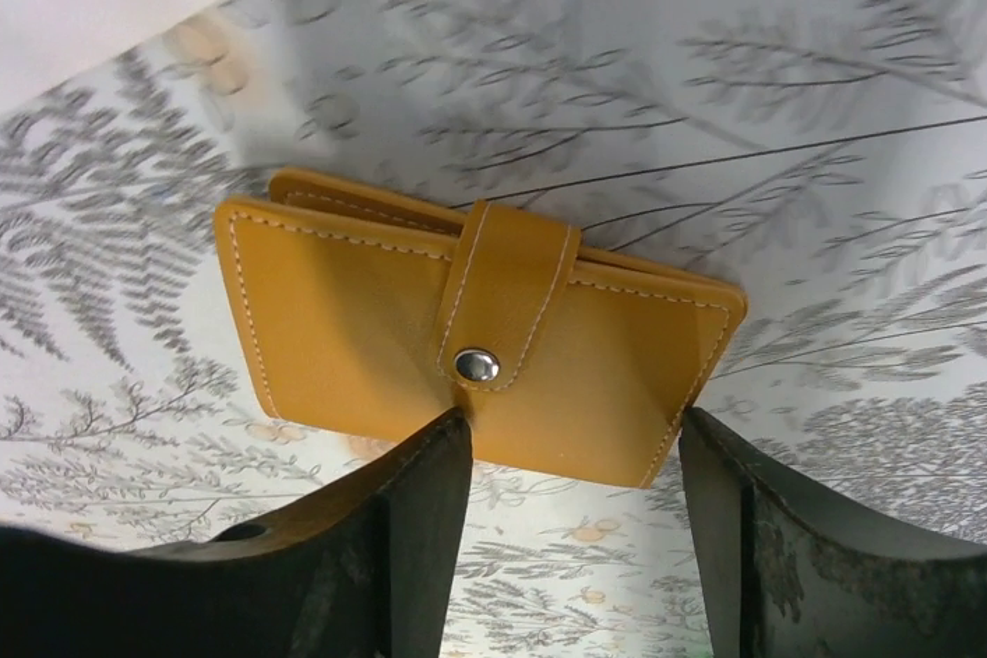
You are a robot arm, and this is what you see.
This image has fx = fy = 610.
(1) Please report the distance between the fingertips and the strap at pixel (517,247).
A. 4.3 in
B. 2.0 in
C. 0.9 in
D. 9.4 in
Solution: B.
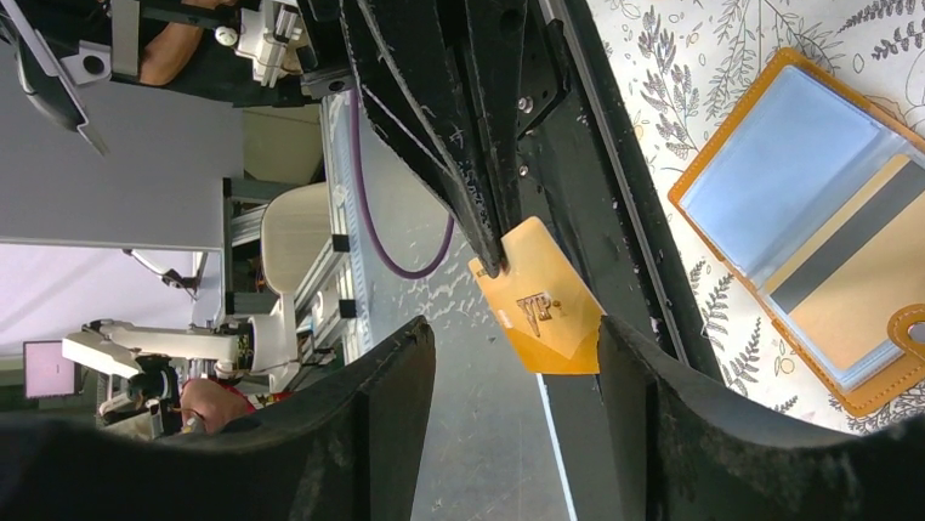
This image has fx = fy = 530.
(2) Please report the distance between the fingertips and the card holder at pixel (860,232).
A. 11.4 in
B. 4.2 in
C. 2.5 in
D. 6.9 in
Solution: D.
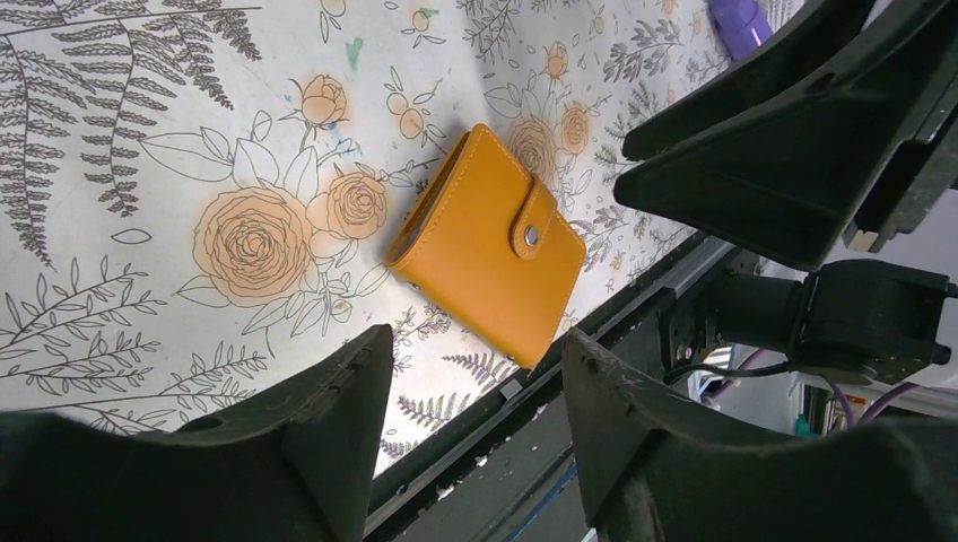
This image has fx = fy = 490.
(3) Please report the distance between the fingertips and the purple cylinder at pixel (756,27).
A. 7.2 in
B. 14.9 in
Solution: B.
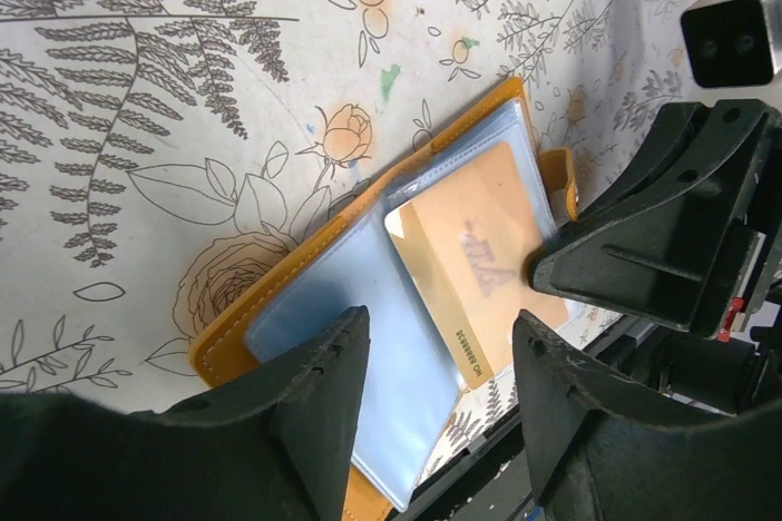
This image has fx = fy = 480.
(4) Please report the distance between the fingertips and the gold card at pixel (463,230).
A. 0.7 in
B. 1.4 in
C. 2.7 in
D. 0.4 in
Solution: B.
